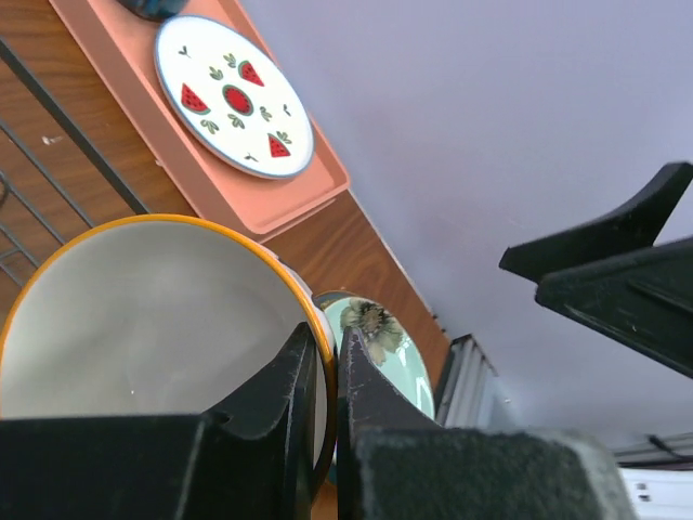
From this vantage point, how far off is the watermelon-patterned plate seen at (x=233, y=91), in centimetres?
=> 48.1 centimetres
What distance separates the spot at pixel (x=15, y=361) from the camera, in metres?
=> 0.135 metres
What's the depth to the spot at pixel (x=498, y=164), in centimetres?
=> 59.5 centimetres
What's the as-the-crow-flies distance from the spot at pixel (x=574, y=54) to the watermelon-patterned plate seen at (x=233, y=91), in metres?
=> 0.409 metres
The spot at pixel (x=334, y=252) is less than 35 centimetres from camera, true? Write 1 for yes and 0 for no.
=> 0
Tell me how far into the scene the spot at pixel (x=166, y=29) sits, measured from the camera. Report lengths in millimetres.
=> 420 millimetres
